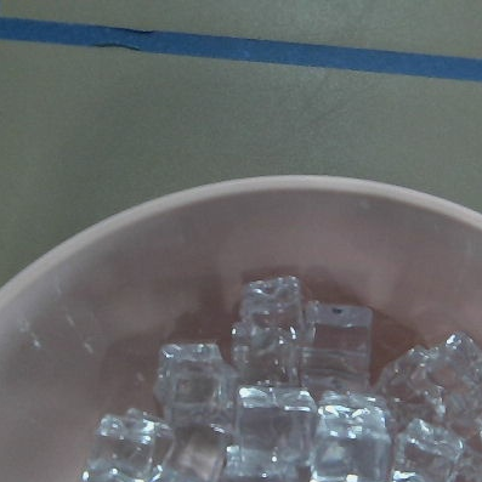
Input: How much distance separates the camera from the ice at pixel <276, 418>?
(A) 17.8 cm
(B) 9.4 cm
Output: (A) 17.8 cm
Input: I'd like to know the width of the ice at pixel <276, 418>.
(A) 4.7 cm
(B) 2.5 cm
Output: (B) 2.5 cm
